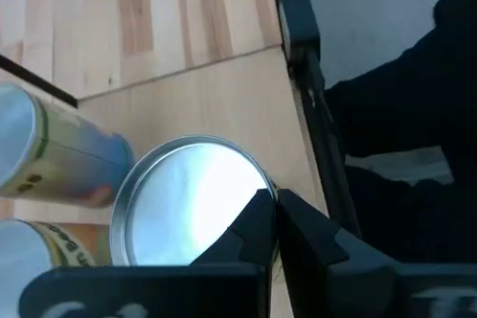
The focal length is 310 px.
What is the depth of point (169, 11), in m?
0.351
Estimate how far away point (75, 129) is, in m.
0.200
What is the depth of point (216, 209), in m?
0.122
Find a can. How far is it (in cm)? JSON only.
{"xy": [24, 150], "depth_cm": 16.6}
